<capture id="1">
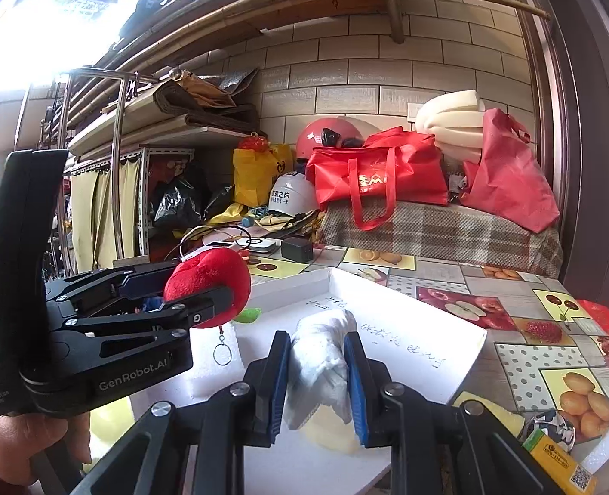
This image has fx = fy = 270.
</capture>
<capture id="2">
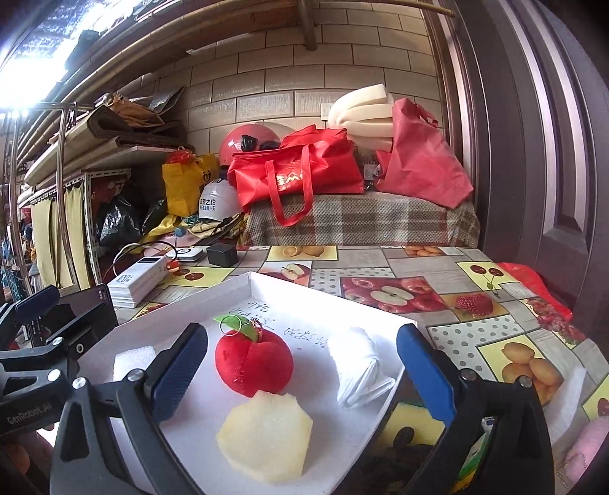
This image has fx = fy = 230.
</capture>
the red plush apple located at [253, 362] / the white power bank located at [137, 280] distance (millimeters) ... 297
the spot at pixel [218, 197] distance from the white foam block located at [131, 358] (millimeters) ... 718
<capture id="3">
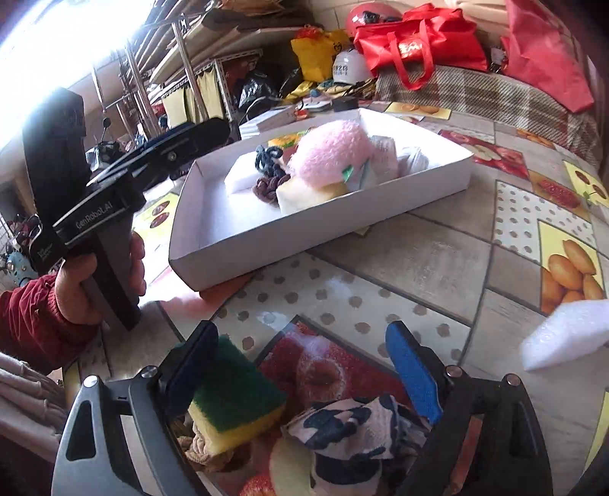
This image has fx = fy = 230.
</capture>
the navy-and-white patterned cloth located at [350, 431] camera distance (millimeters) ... 63
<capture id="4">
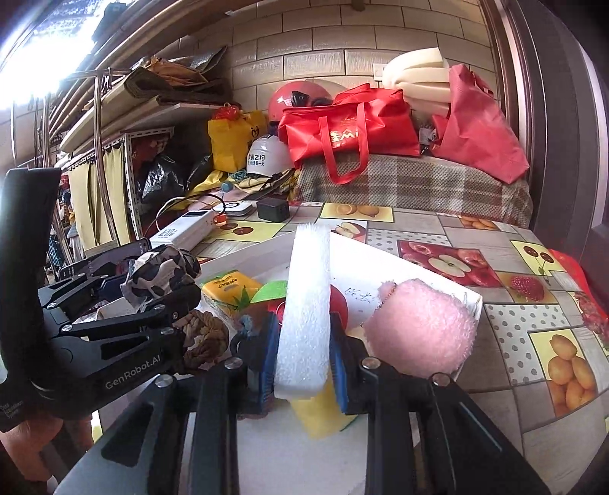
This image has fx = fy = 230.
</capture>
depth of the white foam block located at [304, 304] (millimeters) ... 98
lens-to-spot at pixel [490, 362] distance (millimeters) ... 151
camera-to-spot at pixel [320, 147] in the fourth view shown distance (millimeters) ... 595
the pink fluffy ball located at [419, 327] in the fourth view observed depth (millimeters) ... 124
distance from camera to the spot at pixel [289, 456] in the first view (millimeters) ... 140
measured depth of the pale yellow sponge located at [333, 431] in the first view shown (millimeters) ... 144
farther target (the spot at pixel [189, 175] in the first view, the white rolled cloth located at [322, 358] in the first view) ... spot at pixel [189, 175] in the first view
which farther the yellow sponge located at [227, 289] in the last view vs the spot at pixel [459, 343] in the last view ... yellow sponge located at [227, 289] in the last view
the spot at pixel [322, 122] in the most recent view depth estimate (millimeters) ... 585
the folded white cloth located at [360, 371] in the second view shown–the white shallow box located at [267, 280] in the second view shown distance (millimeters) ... 203
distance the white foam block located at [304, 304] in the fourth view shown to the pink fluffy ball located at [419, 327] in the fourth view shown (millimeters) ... 77
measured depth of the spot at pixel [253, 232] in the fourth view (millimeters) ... 441
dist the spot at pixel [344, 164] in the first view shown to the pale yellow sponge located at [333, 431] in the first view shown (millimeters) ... 706
